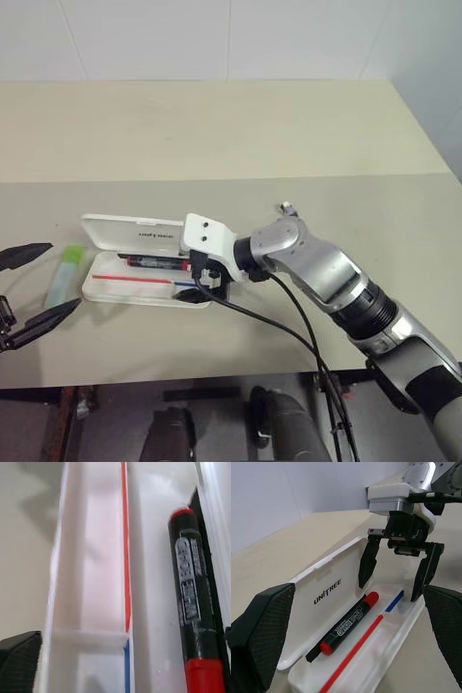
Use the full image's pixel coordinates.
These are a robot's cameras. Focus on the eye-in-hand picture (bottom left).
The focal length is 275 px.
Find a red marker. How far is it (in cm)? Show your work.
Position in the image: (197, 650)
Edge pixels: (180, 625), (215, 621)
Apparent span = √((215 - 180)² + (625 - 621)²) = 35 px
True span ≈ 1.7 cm
Distance = focal length × true span / apparent span = 275 × 1.7 / 35 = 13.4 cm
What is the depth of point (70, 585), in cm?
15.8
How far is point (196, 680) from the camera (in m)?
0.13
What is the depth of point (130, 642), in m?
0.14
